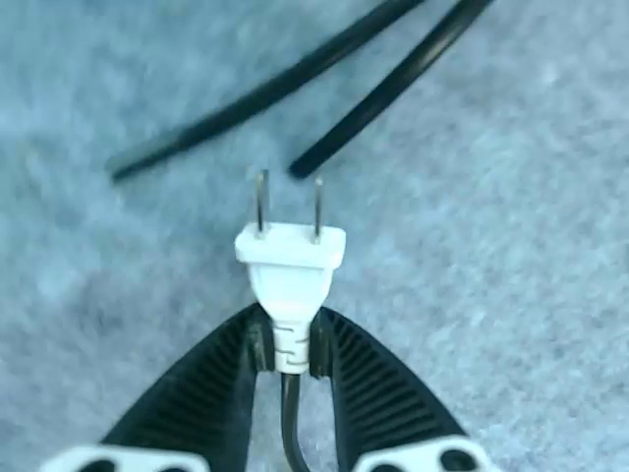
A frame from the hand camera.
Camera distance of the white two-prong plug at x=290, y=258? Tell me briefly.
108 millimeters or so.
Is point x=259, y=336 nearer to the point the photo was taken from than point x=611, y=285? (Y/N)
Y
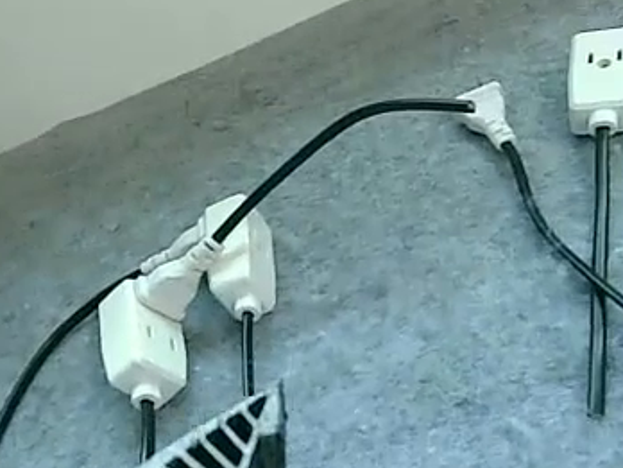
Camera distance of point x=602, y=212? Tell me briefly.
313 millimeters or so.
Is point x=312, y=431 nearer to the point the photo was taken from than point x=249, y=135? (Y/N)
Y
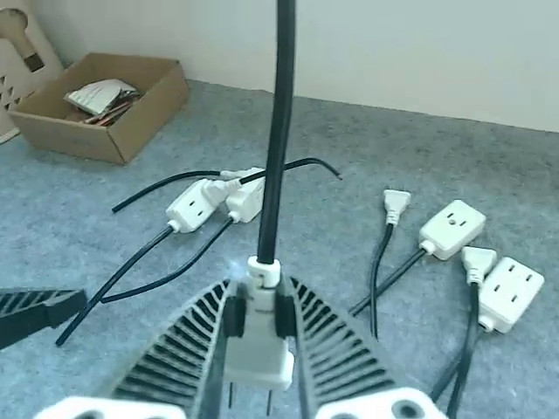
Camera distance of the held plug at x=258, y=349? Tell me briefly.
127 millimeters or so.
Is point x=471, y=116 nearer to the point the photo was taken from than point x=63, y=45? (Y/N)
Y
